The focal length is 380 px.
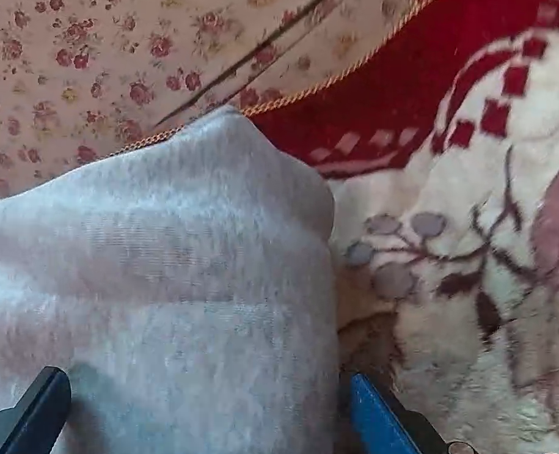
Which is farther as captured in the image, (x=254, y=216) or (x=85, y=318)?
(x=254, y=216)

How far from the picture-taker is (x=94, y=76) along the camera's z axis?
0.39 m

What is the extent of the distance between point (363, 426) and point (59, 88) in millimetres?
484

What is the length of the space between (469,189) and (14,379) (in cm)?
25.6

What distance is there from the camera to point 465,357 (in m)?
0.16

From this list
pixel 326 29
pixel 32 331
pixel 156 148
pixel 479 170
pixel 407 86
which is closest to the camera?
pixel 32 331

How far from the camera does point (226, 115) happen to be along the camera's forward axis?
0.503 feet

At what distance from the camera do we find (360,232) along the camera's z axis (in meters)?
0.23

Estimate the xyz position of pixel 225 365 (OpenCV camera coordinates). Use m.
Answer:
(-0.015, 0.039, 0.101)

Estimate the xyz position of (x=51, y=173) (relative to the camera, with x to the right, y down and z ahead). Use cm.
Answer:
(-30.2, -8.0, 43.6)

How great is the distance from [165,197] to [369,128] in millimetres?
234

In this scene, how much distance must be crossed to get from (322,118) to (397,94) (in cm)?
7.9

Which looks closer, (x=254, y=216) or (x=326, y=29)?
(x=254, y=216)

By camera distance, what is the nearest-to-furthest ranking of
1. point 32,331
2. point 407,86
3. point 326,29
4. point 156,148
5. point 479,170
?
point 32,331
point 156,148
point 479,170
point 407,86
point 326,29

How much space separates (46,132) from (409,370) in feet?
1.60

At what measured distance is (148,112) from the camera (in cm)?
39.1

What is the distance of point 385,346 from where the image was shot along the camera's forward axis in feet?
0.56

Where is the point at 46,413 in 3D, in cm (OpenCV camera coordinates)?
(-6.2, 5.0, 7.8)

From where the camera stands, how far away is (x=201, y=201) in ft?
0.41

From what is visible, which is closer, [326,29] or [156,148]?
[156,148]

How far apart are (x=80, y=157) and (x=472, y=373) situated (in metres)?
0.46

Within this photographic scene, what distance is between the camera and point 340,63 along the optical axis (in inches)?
13.65

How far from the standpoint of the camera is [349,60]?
0.34 meters
